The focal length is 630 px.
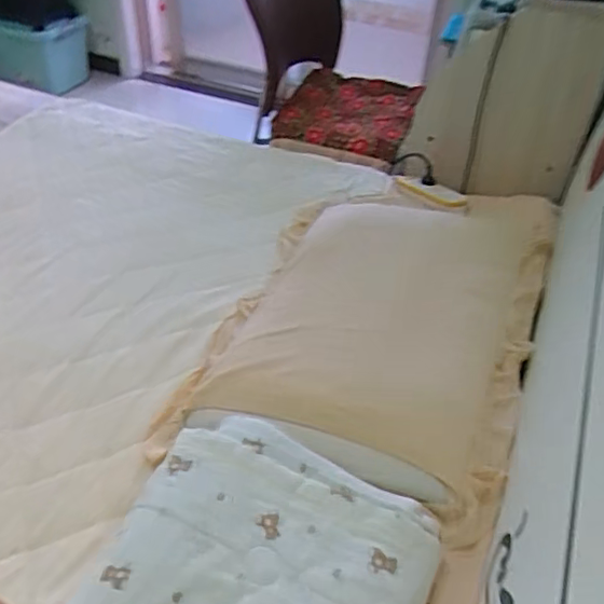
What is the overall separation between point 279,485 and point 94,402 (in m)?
0.38

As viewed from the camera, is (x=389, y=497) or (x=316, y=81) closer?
(x=389, y=497)

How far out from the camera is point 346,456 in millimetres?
839

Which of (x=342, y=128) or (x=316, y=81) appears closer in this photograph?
(x=342, y=128)

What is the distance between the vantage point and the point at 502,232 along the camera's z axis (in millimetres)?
1277

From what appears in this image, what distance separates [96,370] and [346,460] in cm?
47.5

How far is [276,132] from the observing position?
1797 millimetres

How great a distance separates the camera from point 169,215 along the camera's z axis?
1.42m

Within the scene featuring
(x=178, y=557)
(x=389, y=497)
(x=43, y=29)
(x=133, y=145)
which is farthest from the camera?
(x=43, y=29)

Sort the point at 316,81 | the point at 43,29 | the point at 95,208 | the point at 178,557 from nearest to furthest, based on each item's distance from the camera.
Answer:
the point at 178,557 → the point at 95,208 → the point at 316,81 → the point at 43,29

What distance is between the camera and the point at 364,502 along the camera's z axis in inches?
30.80

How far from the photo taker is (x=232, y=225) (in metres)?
1.37

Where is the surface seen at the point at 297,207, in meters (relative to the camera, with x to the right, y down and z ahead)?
(-0.011, -0.213, 1.416)

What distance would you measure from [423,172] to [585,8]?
47.4 centimetres

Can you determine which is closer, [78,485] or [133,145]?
[78,485]

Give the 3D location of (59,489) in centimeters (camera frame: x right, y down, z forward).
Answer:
(-33.7, 26.1, 87.6)

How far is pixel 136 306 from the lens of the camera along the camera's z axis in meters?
1.19

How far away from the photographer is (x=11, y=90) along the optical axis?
1.76 m

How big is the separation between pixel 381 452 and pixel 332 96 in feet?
4.43

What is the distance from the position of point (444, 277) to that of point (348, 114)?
3.179 ft

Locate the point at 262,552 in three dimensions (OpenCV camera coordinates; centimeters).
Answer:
(-4.6, 29.1, 73.0)

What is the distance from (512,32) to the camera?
135.6cm

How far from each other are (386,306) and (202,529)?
0.48 meters
